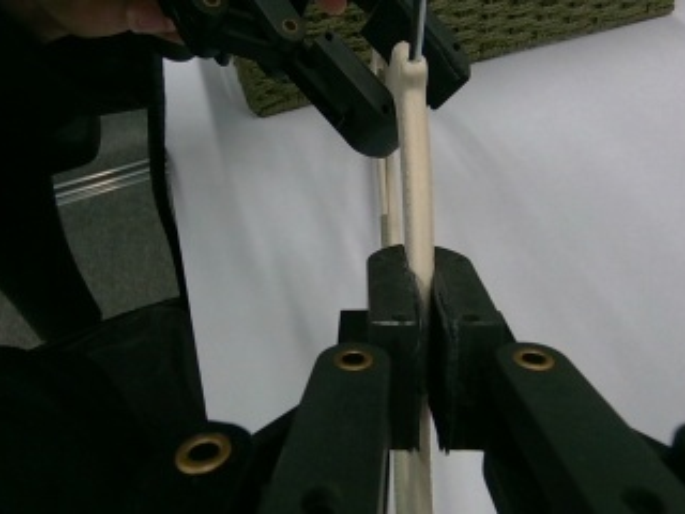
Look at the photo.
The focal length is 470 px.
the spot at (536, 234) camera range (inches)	10.0
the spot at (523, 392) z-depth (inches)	2.4
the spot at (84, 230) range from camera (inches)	50.0
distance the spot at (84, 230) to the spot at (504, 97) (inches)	48.4
